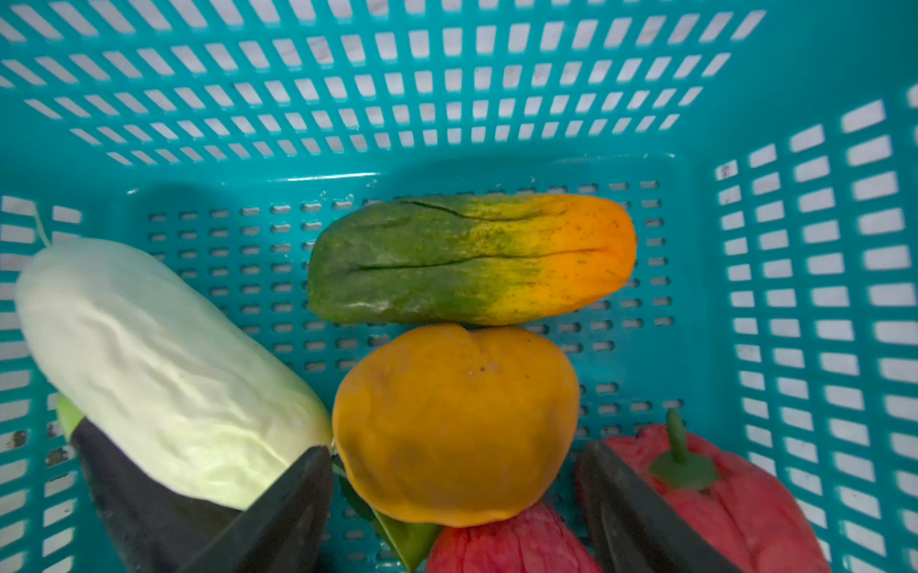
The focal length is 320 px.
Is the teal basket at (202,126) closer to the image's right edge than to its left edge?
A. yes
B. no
B
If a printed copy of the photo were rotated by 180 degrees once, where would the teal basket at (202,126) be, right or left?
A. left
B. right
B
